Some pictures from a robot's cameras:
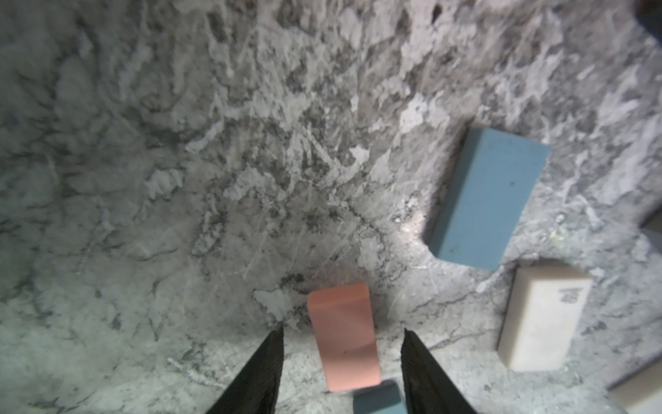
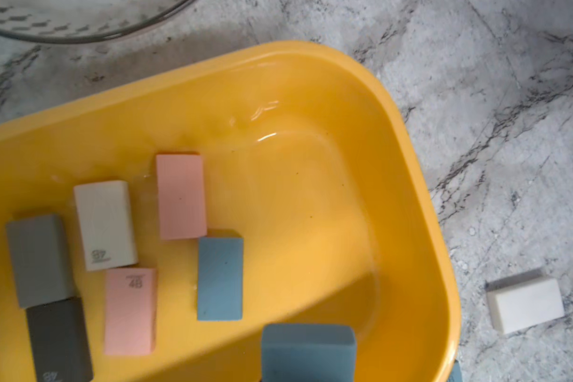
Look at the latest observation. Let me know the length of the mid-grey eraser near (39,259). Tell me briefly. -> I'd guess 4.3 cm.
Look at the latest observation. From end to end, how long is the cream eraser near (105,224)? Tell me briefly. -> I'd guess 4.3 cm.
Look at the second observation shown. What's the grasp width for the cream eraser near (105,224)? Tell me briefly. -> I'd estimate 2.6 cm.
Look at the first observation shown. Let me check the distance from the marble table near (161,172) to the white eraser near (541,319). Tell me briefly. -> About 15.5 cm, straight-line.
